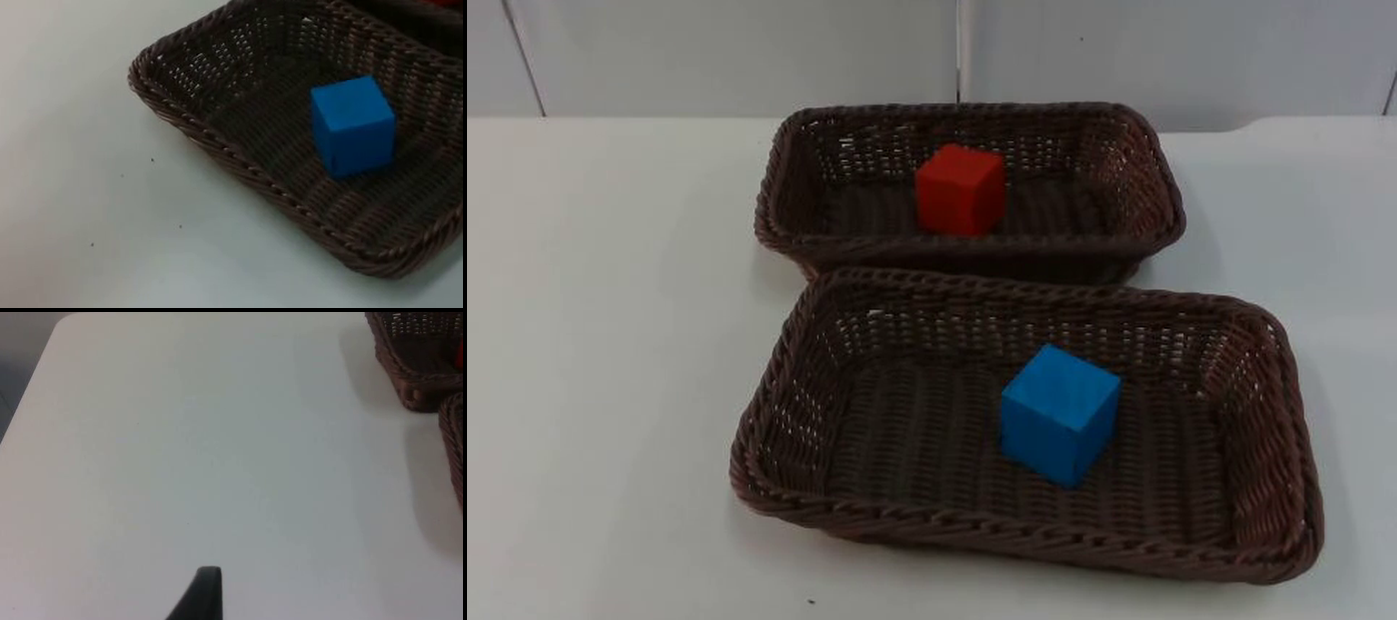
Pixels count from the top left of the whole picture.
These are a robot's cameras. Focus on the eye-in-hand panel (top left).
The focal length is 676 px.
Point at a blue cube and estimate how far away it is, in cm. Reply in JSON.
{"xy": [351, 126], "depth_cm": 47.7}
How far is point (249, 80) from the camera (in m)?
0.592
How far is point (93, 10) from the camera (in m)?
0.702
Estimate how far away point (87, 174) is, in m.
0.548
